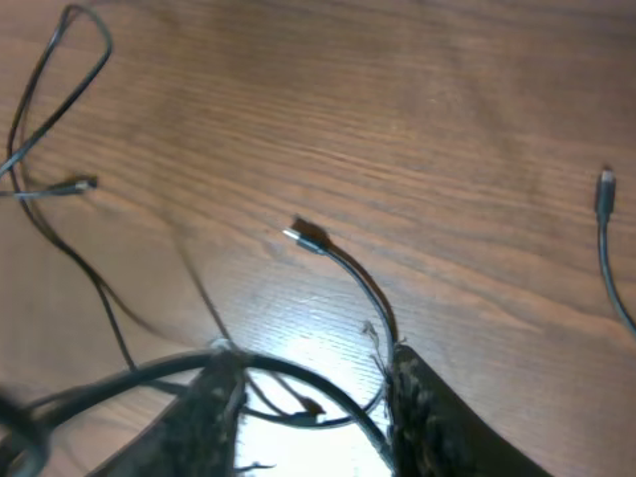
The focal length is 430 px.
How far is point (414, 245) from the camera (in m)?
0.31
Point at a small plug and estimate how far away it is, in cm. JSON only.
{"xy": [604, 194], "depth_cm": 27.4}
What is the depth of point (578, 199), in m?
0.28
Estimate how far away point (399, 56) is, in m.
0.31
